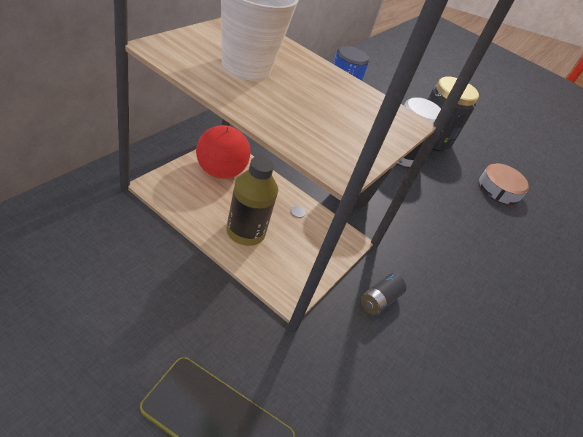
Please tell me the depth of the coin at 298,211 as seen from the camera. In centimetres, please. approximately 72.2 cm
What is the depth value of the bottle at 252,202 (centimetres)? approximately 59.5 cm
Distance from camera to the battery at 382,294: does it exceed 100 cm? nope
What's the depth of point 175,329 in this frame (centimetres)? approximately 54.8 cm
Which is farther from the spot the photo was taken from, the can at 503,183 or point 240,7? the can at 503,183
How far into the scene is point 368,297, counting from the camera (centimetres)? approximately 61.5 cm
